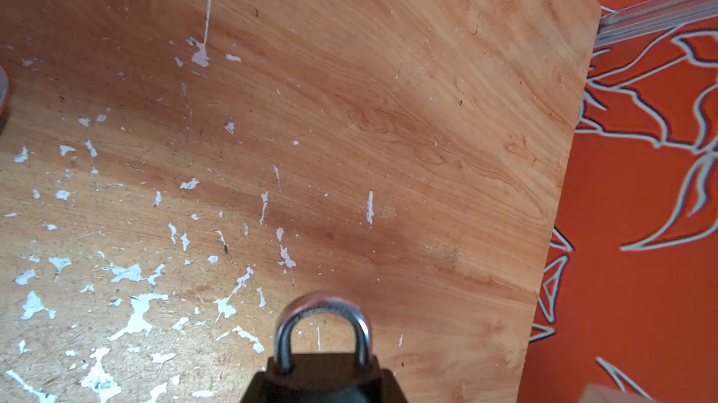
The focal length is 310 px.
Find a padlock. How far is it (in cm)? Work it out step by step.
Location: (323, 388)
Endpoints: (265, 379), (379, 379)
Size in pixels = 379 - 265 = 114 px
Actual size ≈ 3.1 cm
Distance from the camera = focal length * actual size / size in pixels = 310 * 3.1 / 114 = 8.4 cm
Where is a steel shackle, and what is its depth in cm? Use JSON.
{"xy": [311, 304], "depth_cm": 8.0}
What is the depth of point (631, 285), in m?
0.459
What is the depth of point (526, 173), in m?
0.426
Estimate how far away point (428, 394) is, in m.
0.355
